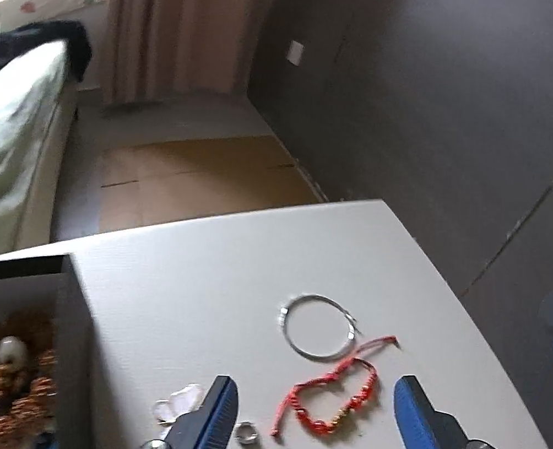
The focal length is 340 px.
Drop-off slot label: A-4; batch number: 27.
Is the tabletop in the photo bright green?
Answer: No, the tabletop is white.
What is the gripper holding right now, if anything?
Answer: Nothing
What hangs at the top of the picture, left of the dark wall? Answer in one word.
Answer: Curtain
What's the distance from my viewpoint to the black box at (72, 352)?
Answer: 13.9 centimetres
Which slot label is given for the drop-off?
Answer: The drop-off slot label is A-4.
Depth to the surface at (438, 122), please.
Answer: 65.4 centimetres
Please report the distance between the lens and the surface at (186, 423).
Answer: 7.8 centimetres
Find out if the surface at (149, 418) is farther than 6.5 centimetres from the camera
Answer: Yes
